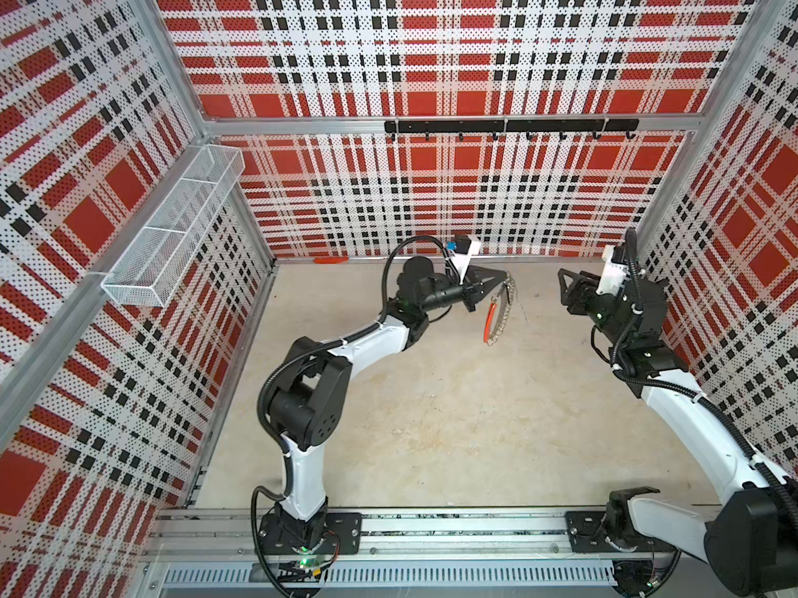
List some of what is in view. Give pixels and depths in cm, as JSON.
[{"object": "white wire mesh basket", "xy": [150, 269], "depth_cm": 70.3}, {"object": "black hook rail", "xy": [528, 126], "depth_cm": 90.4}]
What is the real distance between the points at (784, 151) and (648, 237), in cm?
44.0
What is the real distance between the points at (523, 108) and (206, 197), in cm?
73.5
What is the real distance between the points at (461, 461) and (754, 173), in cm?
87.4
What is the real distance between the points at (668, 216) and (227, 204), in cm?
124.8
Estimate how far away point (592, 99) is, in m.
0.894
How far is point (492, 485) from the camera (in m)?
0.817
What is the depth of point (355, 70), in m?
0.843
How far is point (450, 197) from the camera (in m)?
1.127
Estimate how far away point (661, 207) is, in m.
1.088
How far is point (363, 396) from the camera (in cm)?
94.4
